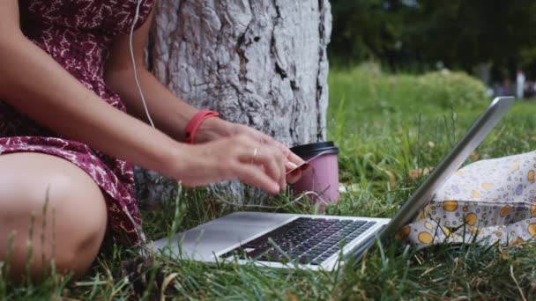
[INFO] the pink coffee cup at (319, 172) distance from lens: 146 centimeters
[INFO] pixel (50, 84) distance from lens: 106 centimeters
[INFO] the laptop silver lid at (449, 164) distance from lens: 101 centimeters
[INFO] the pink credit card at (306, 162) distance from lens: 124 centimeters
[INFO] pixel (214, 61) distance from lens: 151 centimeters
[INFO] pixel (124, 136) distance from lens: 107 centimeters
